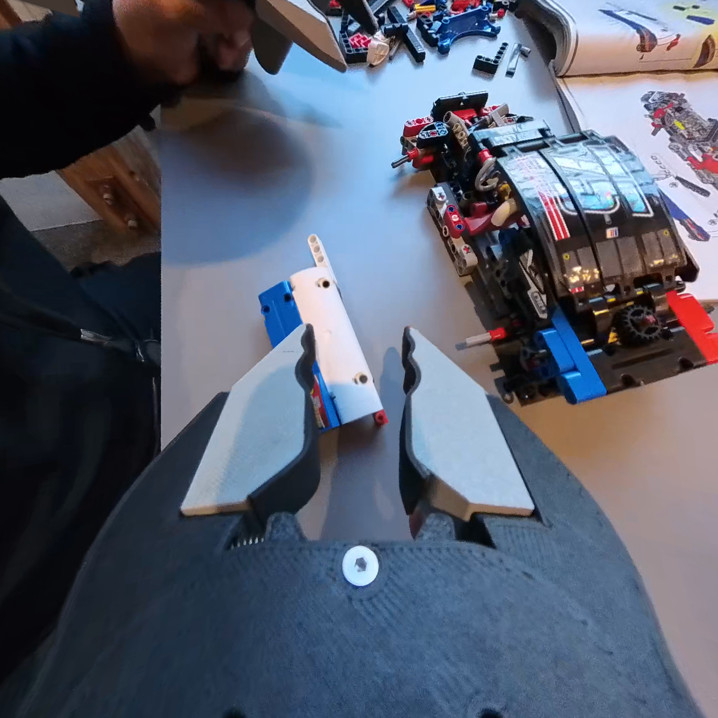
Operator: What is the depth value of the spot at pixel <238, 218> in inches? Round it. Leave out the unit.
Robot: 9
Operator: What's nearer the camera in this picture, the spot at pixel <643, 454> or the spot at pixel <582, 200>?
Robot: spot at pixel <582, 200>
Operator: Could you figure out which of the spot at pixel <625, 87> and the spot at pixel <402, 276> is farther away?
Robot: spot at pixel <625, 87>
Operator: Find the depth of the spot at pixel <535, 548>. Give it in inches. Round it. Leave out the unit.
Robot: 2
Operator: Distance from the spot at pixel <238, 218> to the spot at pixel <582, 200> in inches? Round it. Leave out the unit.
Robot: 9
Operator: How far back from the lens is the spot at pixel <635, 272> in inches? Round it. Leave out the unit.
Robot: 6
